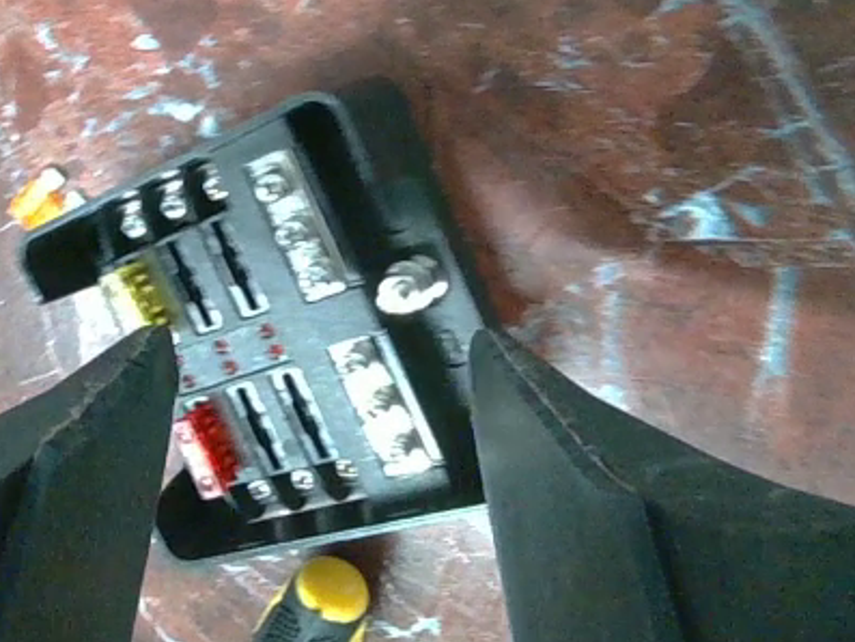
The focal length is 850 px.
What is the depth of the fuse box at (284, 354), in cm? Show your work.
Real span ≈ 8.4 cm
Edge pixels: (199, 146), (357, 534)
Apparent span = sqrt((357 - 199)^2 + (534 - 146)^2) = 419 px
Depth = focal length * real span / apparent span = 850 * 8.4 / 419 = 17.0 cm
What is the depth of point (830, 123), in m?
0.147
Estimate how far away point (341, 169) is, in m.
0.163
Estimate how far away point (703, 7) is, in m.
0.150
